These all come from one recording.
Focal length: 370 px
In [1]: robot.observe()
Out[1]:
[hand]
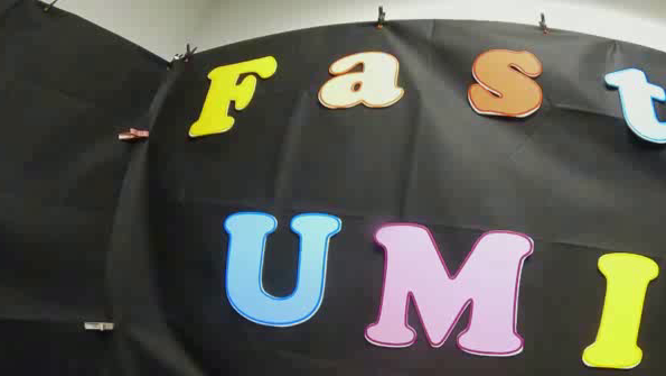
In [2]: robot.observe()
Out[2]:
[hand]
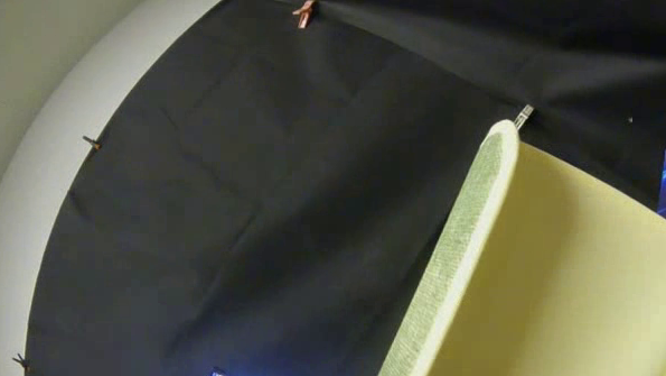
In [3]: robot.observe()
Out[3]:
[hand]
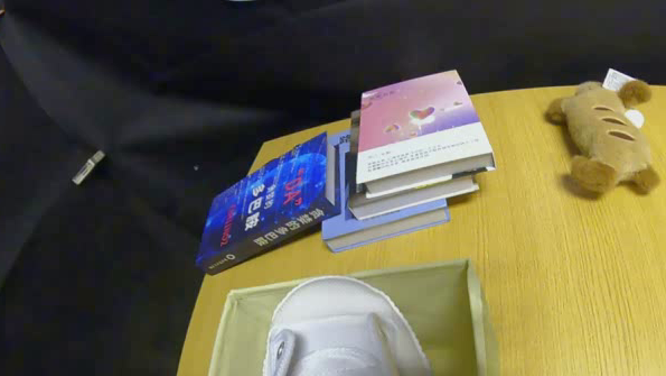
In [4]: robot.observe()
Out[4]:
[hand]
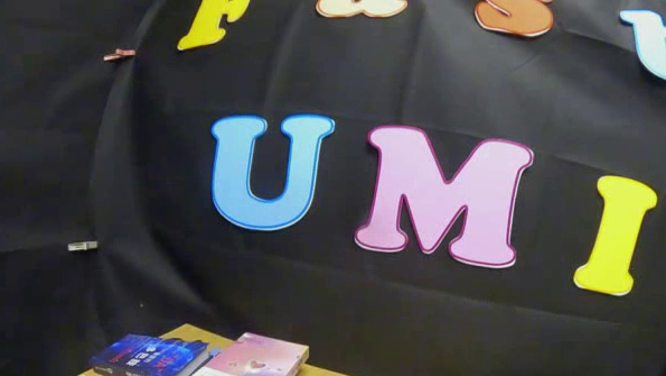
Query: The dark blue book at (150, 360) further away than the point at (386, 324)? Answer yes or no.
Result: No
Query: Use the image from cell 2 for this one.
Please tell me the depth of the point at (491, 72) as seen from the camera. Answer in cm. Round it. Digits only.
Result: 84
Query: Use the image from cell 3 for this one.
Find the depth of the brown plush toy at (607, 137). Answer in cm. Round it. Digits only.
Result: 35
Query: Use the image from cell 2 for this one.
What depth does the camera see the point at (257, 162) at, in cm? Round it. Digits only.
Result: 98
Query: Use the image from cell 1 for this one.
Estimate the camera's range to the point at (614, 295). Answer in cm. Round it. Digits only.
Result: 57
